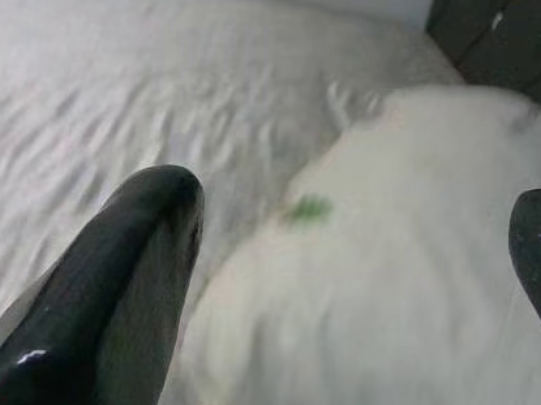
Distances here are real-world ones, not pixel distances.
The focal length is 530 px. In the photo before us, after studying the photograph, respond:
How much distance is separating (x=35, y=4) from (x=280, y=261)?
3.034ft

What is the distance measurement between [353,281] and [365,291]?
0.036ft

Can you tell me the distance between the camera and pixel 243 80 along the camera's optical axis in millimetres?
961

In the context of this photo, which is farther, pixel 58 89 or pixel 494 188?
pixel 58 89

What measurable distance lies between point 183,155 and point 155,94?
0.183 m

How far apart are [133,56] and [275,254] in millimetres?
664

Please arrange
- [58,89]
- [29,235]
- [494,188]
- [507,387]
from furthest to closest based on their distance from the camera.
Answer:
[58,89]
[29,235]
[494,188]
[507,387]

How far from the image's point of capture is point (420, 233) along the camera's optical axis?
0.394m

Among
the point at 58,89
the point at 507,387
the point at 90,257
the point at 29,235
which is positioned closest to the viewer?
the point at 90,257

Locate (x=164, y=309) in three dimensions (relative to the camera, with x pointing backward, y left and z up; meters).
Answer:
(-0.085, 0.016, -0.016)

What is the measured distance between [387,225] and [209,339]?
0.515ft

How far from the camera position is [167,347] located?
0.292 feet

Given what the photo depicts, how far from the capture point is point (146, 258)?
0.075m

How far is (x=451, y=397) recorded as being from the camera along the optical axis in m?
0.317

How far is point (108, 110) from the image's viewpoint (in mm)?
785

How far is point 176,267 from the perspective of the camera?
0.091 meters

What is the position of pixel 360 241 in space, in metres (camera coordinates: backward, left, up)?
(-0.396, -0.068, -0.029)

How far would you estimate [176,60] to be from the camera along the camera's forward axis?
975 mm

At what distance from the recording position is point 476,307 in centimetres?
34.5

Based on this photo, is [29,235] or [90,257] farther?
[29,235]

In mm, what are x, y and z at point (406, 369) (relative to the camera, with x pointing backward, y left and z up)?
(-331, -85, -104)

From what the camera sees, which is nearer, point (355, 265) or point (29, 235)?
point (355, 265)

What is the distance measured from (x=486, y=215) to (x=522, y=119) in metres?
0.234
